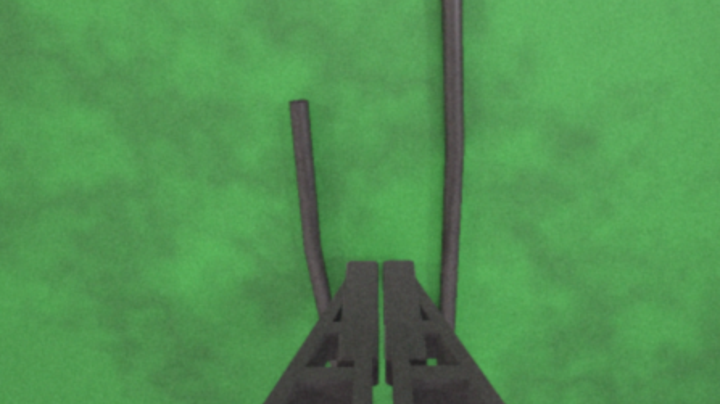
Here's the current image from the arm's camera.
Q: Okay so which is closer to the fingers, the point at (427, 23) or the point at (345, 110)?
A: the point at (345, 110)
